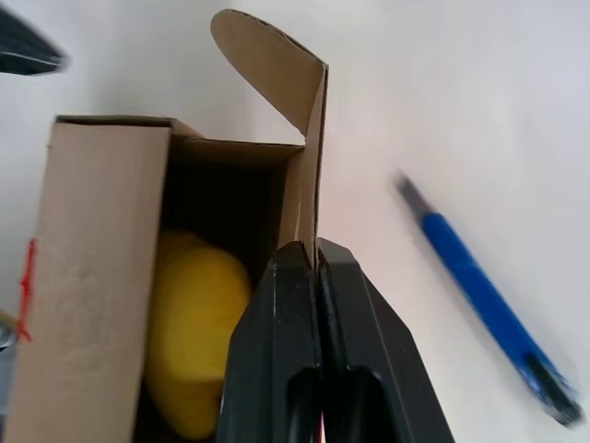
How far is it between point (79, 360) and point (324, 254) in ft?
0.24

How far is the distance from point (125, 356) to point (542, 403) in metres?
0.19

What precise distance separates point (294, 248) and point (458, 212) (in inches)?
5.45

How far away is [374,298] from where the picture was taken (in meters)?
0.07

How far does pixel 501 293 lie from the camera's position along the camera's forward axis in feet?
0.59

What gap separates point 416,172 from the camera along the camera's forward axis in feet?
0.64

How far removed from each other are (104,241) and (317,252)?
0.199ft

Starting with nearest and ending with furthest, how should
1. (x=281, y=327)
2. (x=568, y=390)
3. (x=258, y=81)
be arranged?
(x=281, y=327) → (x=258, y=81) → (x=568, y=390)

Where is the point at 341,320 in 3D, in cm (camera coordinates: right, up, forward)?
(0.9, -1.7, 6.2)

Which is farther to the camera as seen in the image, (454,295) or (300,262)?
(454,295)

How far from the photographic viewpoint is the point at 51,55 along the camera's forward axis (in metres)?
0.15

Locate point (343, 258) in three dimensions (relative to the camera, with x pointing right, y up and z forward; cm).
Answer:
(1.1, -0.8, 7.6)

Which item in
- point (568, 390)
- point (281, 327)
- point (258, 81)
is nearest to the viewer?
point (281, 327)

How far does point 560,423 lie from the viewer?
16.7 centimetres

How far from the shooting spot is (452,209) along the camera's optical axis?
190mm

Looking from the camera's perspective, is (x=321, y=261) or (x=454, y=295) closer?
(x=321, y=261)

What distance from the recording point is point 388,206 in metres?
0.20

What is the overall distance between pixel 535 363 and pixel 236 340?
0.17 meters

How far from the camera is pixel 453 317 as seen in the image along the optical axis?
0.608ft

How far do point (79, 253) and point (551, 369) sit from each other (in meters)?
0.20

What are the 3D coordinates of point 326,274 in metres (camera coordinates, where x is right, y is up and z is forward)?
(0.007, -0.011, 0.072)

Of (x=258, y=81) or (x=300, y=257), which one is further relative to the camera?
(x=258, y=81)

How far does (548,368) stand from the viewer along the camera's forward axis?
0.17 m
